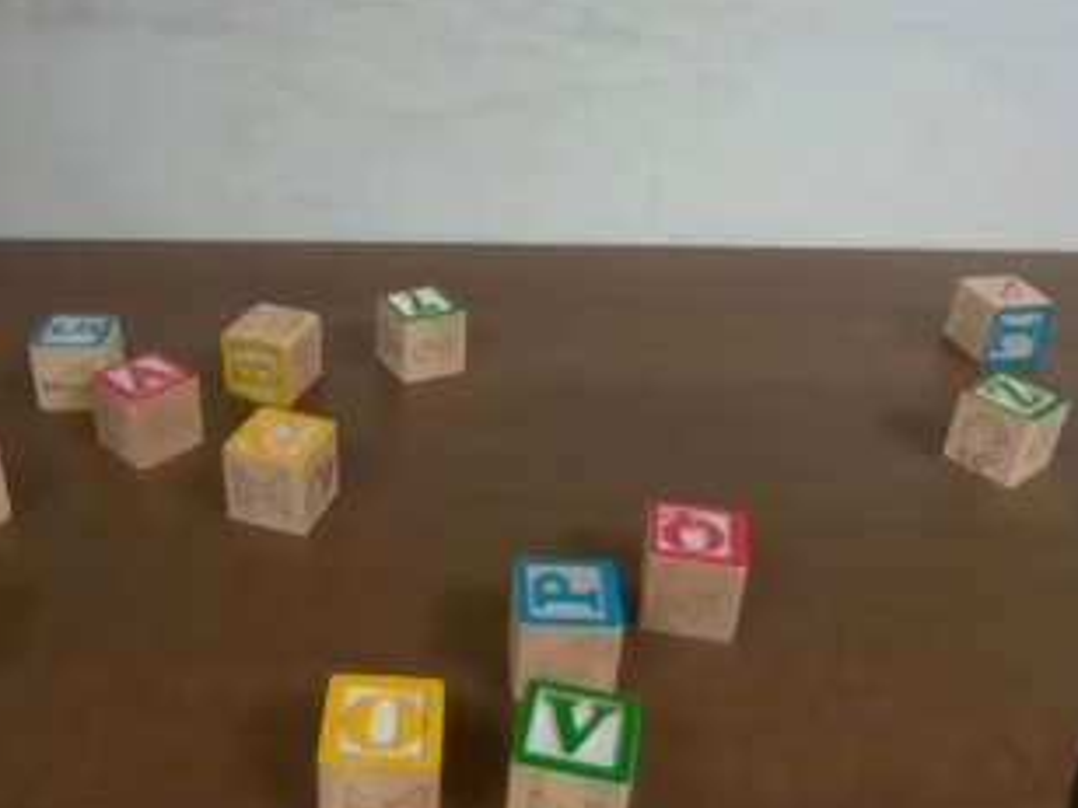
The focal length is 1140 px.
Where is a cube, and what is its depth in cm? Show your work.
Location: (572, 764)
Edge pixels: (513, 761), (631, 781)
Span in pixels = √((631 - 513)² + (781 - 761)²) = 120 px
Physical span ≈ 2.8 cm
Depth = focal length · physical span / span in pixels = 1140 · 2.8 / 120 = 26.6 cm
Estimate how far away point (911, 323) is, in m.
0.56
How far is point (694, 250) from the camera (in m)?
0.63
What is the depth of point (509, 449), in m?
0.45
